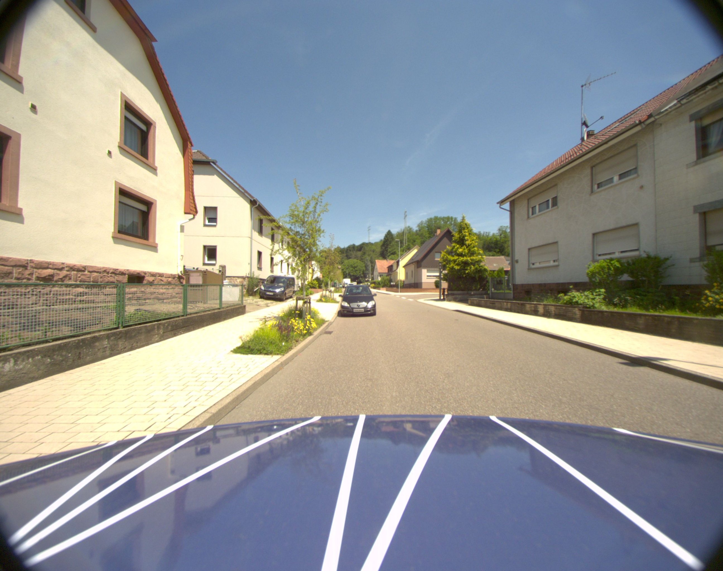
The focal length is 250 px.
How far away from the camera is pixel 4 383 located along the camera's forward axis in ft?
10.6

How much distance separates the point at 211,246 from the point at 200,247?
2.49 feet

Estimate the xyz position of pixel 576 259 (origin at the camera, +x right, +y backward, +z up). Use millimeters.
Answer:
(10413, -12379, 1403)

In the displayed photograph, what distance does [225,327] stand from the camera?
8.75m

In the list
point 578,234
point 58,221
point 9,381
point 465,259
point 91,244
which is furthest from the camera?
point 465,259

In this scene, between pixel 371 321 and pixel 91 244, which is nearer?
pixel 91 244

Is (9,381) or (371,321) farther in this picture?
(371,321)

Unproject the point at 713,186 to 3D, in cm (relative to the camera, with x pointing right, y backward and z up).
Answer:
(1062, -768, 309)

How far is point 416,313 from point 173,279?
1138cm

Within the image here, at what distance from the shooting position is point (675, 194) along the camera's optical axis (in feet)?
28.2

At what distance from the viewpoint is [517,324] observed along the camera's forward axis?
939cm

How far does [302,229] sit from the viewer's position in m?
9.48

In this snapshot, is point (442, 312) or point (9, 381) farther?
point (442, 312)

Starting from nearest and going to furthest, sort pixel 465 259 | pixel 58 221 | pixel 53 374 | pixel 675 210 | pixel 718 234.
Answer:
1. pixel 53 374
2. pixel 58 221
3. pixel 718 234
4. pixel 675 210
5. pixel 465 259

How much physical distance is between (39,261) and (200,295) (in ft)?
10.7

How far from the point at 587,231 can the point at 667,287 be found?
395cm

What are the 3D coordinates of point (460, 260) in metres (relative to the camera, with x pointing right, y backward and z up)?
(7.52, -19.58, 2.17)

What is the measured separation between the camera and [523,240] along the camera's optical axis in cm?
1597

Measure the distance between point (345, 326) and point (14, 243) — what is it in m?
8.79

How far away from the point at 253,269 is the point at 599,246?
2058 cm

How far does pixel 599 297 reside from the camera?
8.82 metres

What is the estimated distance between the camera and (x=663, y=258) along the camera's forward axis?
8.91 meters

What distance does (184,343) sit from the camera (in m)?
6.48
